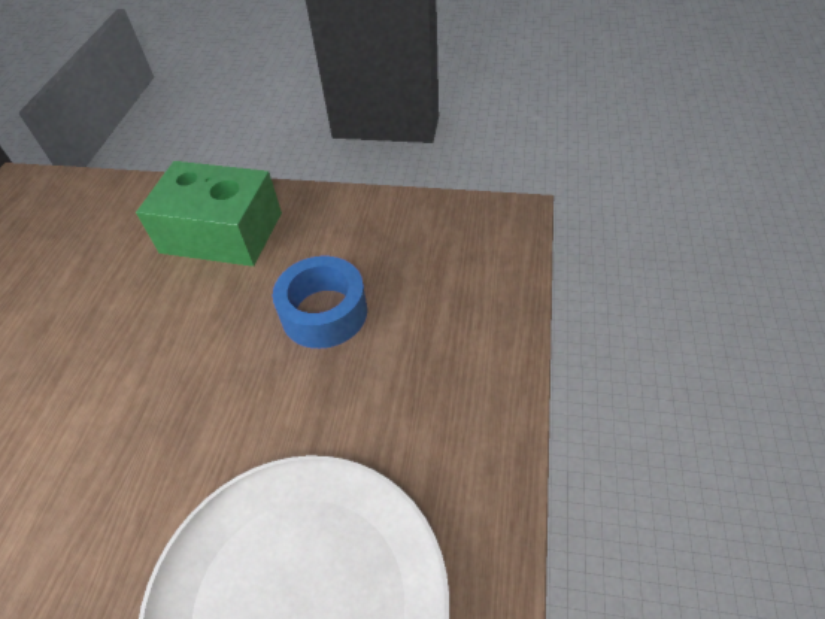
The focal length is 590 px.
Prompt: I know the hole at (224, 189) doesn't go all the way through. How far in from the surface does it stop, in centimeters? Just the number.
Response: 2.1

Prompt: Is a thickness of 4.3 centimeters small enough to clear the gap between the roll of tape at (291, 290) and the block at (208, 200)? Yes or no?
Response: Yes

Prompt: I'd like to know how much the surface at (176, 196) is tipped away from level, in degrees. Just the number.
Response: 0

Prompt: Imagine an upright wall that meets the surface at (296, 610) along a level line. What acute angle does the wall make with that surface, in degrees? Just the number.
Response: 90

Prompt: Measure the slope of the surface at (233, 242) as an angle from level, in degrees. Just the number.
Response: 90

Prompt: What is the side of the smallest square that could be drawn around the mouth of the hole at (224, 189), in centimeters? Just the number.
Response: 4.1

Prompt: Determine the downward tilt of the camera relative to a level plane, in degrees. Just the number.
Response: 52

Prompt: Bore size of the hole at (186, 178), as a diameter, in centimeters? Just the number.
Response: 3.0

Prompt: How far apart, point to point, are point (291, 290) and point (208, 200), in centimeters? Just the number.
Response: 18.0

